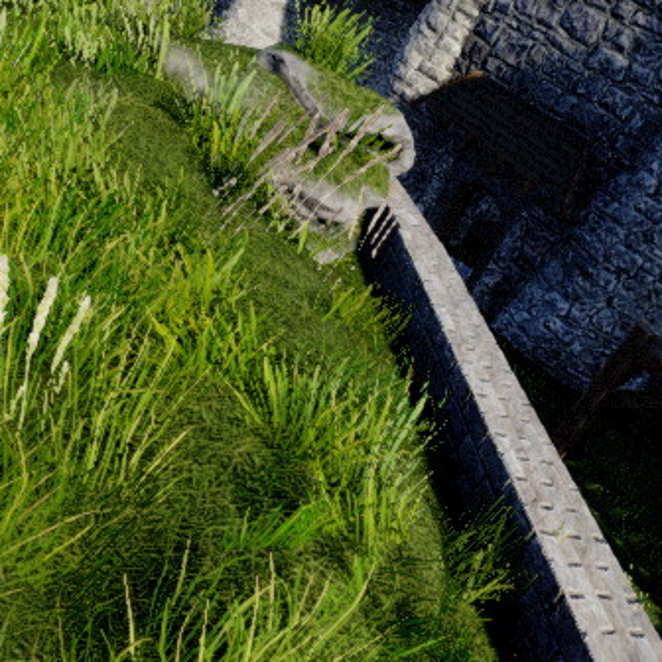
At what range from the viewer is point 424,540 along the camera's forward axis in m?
3.30

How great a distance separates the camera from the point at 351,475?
126 inches

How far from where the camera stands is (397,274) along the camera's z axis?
6.04m

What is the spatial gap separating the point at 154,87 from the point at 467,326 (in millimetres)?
3997

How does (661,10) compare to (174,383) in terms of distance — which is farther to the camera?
(661,10)

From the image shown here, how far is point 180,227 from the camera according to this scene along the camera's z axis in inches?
172

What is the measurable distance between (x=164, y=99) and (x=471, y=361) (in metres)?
4.01

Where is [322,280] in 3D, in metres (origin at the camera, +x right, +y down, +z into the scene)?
(-0.05, -0.44, 5.34)

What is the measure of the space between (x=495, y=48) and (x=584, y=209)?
5415 mm

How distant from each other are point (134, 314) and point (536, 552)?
8.49 ft

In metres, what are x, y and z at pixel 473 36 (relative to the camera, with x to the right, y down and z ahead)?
(4.06, -8.33, 17.07)

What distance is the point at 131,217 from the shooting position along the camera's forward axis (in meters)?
4.02

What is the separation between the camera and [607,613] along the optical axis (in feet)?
10.3

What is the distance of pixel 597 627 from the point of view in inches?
120

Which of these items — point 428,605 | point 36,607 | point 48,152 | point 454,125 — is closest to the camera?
point 36,607

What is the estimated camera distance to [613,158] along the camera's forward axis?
14.1 meters

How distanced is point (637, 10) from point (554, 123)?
9.77 ft

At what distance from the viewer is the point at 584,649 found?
296 cm

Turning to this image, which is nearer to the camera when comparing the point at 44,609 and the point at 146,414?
the point at 44,609

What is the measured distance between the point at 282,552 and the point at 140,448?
0.84m

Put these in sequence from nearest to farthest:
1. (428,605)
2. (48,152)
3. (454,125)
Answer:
(428,605), (48,152), (454,125)

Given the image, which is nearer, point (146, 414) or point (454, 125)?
point (146, 414)

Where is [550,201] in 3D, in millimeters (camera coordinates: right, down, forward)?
(5642, -3328, 15508)
